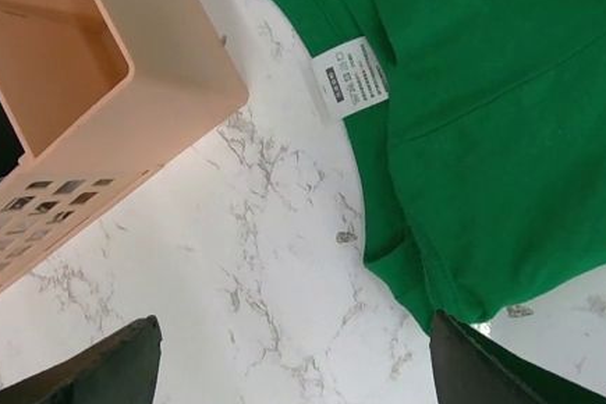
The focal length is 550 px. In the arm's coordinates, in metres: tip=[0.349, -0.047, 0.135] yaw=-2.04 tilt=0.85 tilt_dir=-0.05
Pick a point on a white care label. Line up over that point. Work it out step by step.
White care label: pixel (351, 78)
Going straight down, the gripper lands at: (396, 274)
Offset right in the picture: about -0.023 m
Offset up in the picture: about 0.089 m
Picture right, in the arm's axes = (cos(yaw), sin(yaw)) = (cos(-2.04), sin(-2.04)) = (-0.452, -0.892)
Picture up, in the arm's axes = (-sin(yaw), cos(yaw)) = (0.892, -0.452)
Move = offset right * picture right + offset up * picture up = -0.023 * (-0.452, -0.892) + 0.089 * (0.892, -0.452) = (0.090, -0.020) m
New position = tip + move = (0.349, -0.047) + (0.090, -0.020) = (0.439, -0.067) m
Distance to move = sqrt(0.090^2 + (-0.020)^2) = 0.092 m
Lined up before the move (within 0.02 m)? 0.092 >= 0.02, so no
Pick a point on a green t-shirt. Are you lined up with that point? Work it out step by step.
Green t-shirt: pixel (552, 134)
Going straight down, the gripper lands at: (396, 274)
Offset right in the picture: about 0.062 m
Offset up in the picture: about 0.059 m
Picture right, in the arm's axes = (cos(yaw), sin(yaw)) = (cos(-2.04), sin(-2.04)) = (-0.452, -0.892)
Picture up, in the arm's axes = (-sin(yaw), cos(yaw)) = (0.892, -0.452)
Move = offset right * picture right + offset up * picture up = 0.062 * (-0.452, -0.892) + 0.059 * (0.892, -0.452) = (0.025, -0.082) m
New position = tip + move = (0.349, -0.047) + (0.025, -0.082) = (0.374, -0.129) m
Distance to move = sqrt(0.025^2 + (-0.082)^2) = 0.086 m
Lined up (within 0.02 m)? 0.086 >= 0.02, so no
